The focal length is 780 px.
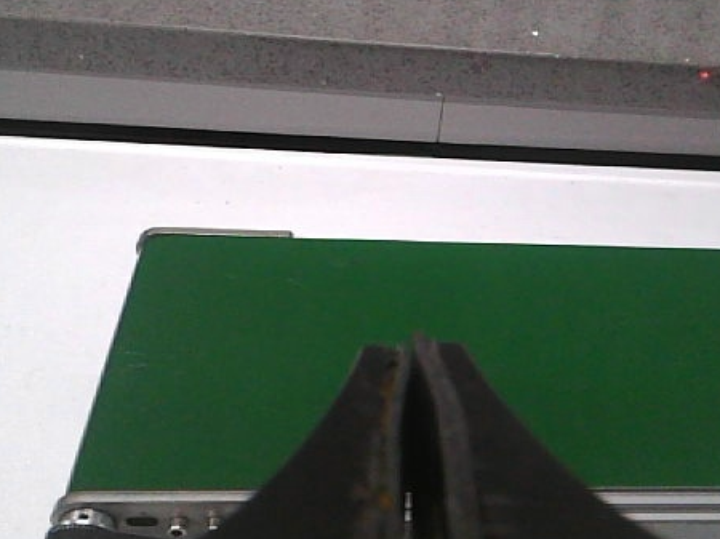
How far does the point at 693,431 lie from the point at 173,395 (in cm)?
22.6

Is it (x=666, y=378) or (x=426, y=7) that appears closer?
(x=666, y=378)

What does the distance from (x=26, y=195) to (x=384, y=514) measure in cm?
52.5

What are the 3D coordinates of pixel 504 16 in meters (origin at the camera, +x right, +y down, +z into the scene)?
(0.110, -0.191, 0.579)

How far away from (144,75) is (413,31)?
194 mm

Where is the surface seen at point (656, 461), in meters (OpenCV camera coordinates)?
(0.125, 0.081, 0.332)

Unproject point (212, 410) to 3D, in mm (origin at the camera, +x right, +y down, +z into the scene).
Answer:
(-62, 59, 342)

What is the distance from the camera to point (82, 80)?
56.9cm

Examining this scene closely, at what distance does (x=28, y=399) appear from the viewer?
424mm

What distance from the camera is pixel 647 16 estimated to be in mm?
596

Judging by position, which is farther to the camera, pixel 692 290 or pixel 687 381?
pixel 692 290

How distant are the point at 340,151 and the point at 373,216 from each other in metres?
0.082

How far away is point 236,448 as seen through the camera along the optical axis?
32.8 cm

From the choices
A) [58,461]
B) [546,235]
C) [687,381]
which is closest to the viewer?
[687,381]

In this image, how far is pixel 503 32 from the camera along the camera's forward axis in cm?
55.8

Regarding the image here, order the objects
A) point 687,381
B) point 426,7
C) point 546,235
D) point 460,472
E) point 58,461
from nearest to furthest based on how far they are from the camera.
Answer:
point 460,472, point 687,381, point 58,461, point 546,235, point 426,7

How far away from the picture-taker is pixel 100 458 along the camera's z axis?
12.70 inches

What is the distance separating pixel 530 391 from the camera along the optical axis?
356mm

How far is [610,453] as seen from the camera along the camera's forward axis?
13.13 inches

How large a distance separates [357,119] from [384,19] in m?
0.075

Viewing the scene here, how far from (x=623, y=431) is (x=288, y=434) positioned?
144 mm

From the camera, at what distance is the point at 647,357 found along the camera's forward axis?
1.226ft

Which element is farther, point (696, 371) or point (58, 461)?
point (58, 461)
